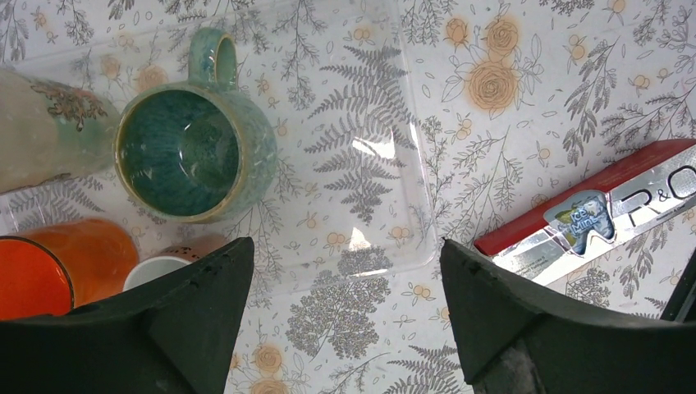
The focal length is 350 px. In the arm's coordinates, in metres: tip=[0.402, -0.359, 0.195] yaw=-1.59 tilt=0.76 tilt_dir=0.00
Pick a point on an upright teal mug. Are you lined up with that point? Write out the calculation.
Upright teal mug: at (197, 151)
Going straight down, the gripper lands at: (351, 200)
Gap right in the image: about -0.136 m
Gap up in the image: about 0.043 m
Image right, in the arm's axes = (cos(yaw), sin(yaw)) = (cos(-1.59), sin(-1.59)) = (-0.019, -1.000)
Image up, in the arm's axes = (-sin(yaw), cos(yaw)) = (1.000, -0.019)
Move = gap right * image right + gap up * image up = -0.136 * (-0.019, -1.000) + 0.043 * (1.000, -0.019) = (0.046, 0.135) m
Target = tip + move = (0.402, -0.359) + (0.046, 0.135) = (0.448, -0.224) m
Distance to move = sqrt(0.046^2 + 0.135^2) = 0.143 m
Lined up (within 0.02 m)? 0.143 >= 0.02, so no
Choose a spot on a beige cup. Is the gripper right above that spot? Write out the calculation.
Beige cup: at (41, 131)
Going straight down, the gripper lands at: (351, 200)
Gap right in the image: about -0.201 m
Gap up in the image: about 0.053 m
Image right, in the arm's axes = (cos(yaw), sin(yaw)) = (cos(-1.59), sin(-1.59)) = (-0.019, -1.000)
Image up, in the arm's axes = (-sin(yaw), cos(yaw)) = (1.000, -0.019)
Move = gap right * image right + gap up * image up = -0.201 * (-0.019, -1.000) + 0.053 * (1.000, -0.019) = (0.057, 0.200) m
Target = tip + move = (0.402, -0.359) + (0.057, 0.200) = (0.459, -0.159) m
Distance to move = sqrt(0.057^2 + 0.200^2) = 0.208 m
Lined up (within 0.02 m)? 0.208 >= 0.02, so no
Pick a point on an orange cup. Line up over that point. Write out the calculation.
Orange cup: at (48, 276)
Going straight down, the gripper lands at: (351, 200)
Gap right in the image: about -0.221 m
Gap up in the image: about -0.049 m
Image right, in the arm's axes = (cos(yaw), sin(yaw)) = (cos(-1.59), sin(-1.59)) = (-0.019, -1.000)
Image up, in the arm's axes = (-sin(yaw), cos(yaw)) = (1.000, -0.019)
Move = gap right * image right + gap up * image up = -0.221 * (-0.019, -1.000) + (-0.049) * (1.000, -0.019) = (-0.045, 0.222) m
Target = tip + move = (0.402, -0.359) + (-0.045, 0.222) = (0.357, -0.137) m
Distance to move = sqrt((-0.045)^2 + 0.222^2) = 0.227 m
Lined up already (within 0.02 m)? 0.227 >= 0.02, so no
